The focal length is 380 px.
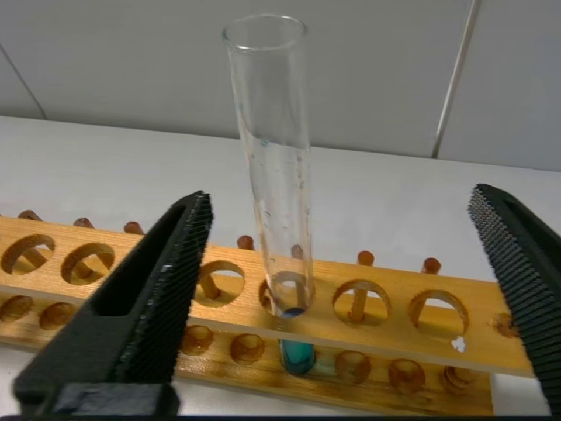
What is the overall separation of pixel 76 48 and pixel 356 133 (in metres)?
0.256

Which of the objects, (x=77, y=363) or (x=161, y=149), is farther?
(x=161, y=149)

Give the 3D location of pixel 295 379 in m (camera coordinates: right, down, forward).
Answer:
(0.009, 0.090, 0.200)

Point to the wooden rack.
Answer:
(379, 304)

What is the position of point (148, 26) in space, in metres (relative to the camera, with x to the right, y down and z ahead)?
(-0.104, -0.146, 0.312)

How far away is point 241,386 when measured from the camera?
0.686ft

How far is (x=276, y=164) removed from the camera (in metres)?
0.096

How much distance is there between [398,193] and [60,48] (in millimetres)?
321

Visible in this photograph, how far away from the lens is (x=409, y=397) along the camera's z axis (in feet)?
0.615

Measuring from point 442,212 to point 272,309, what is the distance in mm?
189

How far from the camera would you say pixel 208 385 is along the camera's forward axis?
21.5 cm

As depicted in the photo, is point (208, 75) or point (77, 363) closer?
point (77, 363)

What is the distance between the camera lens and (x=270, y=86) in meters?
0.080

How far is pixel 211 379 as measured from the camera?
0.690ft

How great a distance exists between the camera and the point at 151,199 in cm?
32.1

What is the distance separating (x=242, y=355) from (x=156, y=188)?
173mm

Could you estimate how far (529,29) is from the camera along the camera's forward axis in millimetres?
235

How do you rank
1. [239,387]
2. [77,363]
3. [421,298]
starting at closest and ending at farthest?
[77,363] → [421,298] → [239,387]
